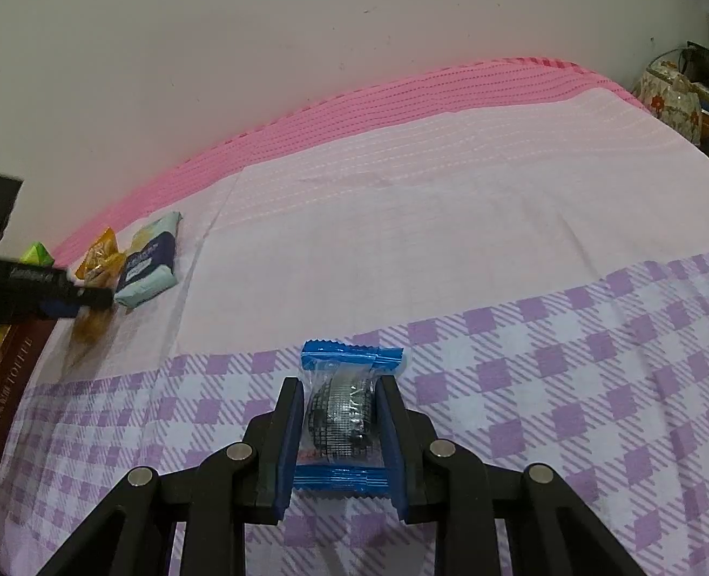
**Question:** If I'm looking through this camera, how far away is pixel column 259, row 186? Spell it out.
**Answer:** Twelve inches

**Question:** Is pixel column 195, row 233 further away from the camera than pixel column 531, row 460? Write 1 for yes and 0 for no.
**Answer:** 1

**Question:** Please report the distance between the lens and pixel column 273, row 26. Spell it out.
**Answer:** Thirteen inches

